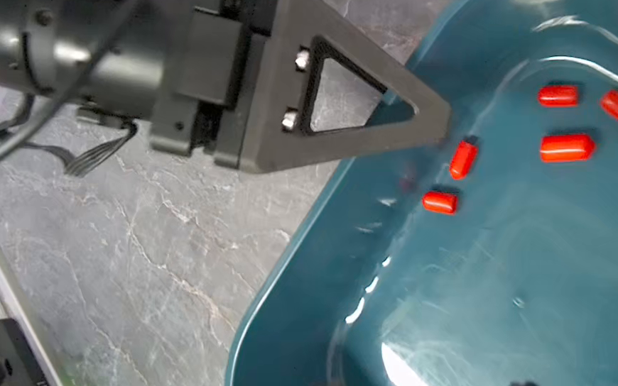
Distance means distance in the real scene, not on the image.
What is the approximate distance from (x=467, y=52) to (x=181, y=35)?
4.62 inches

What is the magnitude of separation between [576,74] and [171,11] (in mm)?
175

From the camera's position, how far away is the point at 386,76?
0.168 metres

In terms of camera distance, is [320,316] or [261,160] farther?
[320,316]

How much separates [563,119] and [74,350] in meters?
0.395

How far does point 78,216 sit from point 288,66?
346 millimetres

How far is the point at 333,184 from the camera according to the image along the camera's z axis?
0.691 ft

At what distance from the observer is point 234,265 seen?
334 mm

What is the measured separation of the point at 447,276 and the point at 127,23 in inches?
6.78

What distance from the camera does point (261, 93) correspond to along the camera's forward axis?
15.6 centimetres

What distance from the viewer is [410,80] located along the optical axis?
0.171 m

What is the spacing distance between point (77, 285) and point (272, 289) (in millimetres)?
267

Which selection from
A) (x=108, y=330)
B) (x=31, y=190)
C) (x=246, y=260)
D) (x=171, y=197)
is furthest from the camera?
(x=31, y=190)

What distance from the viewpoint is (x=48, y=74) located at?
0.178m

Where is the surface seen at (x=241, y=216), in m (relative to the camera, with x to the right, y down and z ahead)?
(-0.040, 0.013, 0.335)

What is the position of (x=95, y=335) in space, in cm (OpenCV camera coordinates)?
(-15.3, 9.7, 41.8)

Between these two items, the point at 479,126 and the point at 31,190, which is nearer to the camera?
the point at 479,126

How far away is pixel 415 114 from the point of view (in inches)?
6.90

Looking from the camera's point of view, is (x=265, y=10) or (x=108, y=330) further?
(x=108, y=330)

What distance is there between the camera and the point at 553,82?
0.691 feet

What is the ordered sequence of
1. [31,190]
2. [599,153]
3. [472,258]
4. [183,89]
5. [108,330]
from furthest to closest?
[31,190]
[108,330]
[472,258]
[599,153]
[183,89]

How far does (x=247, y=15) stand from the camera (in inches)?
6.17

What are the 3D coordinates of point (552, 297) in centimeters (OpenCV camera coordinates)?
(11.1, 4.5, 20.5)
